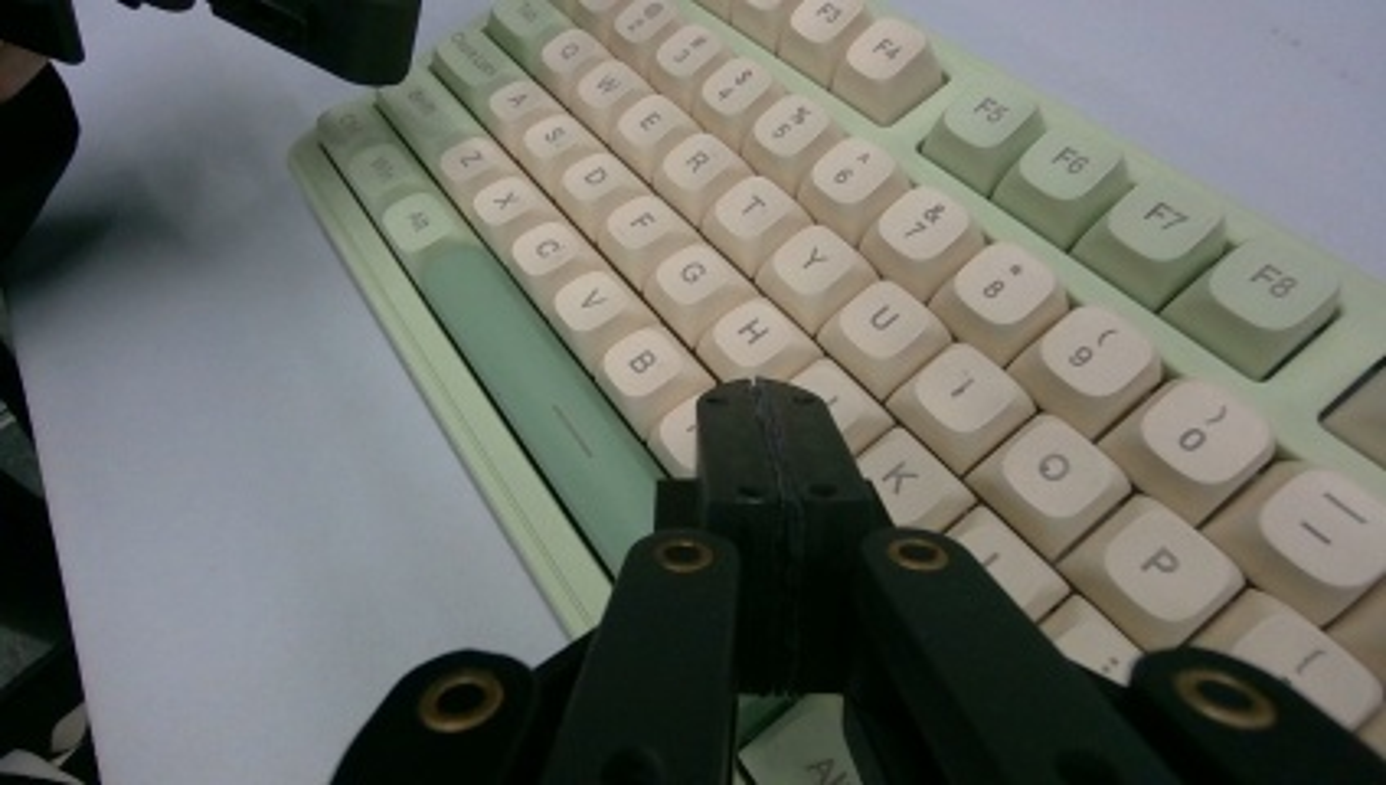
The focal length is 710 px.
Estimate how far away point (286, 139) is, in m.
0.236
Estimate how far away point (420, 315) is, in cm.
15.9
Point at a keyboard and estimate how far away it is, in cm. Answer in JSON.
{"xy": [665, 197], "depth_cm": 16.1}
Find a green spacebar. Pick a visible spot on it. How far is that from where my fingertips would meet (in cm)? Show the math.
Where the fingertips would meet: at (748, 433), depth ≈ 11.2 cm
Green spacebar: at (599, 466), depth ≈ 12.7 cm
Forward = object depth − fingertip depth = 12.7 − 11.2 = 1.5 cm
Right of the fingertips ≈ -2.5 cm
Down from the fingertips ≈ 0.7 cm
Straight-line distance = √(forward² + right² + down²) = √(1.5² + (-2.5)² + 0.7²) = 3.0 cm
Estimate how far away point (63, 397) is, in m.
0.196
